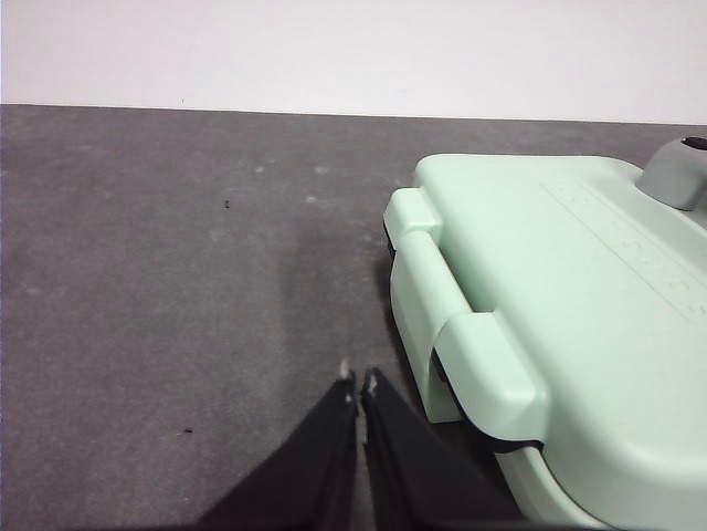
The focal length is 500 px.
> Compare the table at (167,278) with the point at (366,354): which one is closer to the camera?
The closer one is the point at (366,354).
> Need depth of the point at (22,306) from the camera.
Maybe 30.9 centimeters.
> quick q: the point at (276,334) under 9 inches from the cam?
no
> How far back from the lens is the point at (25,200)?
About 41.9 centimeters.
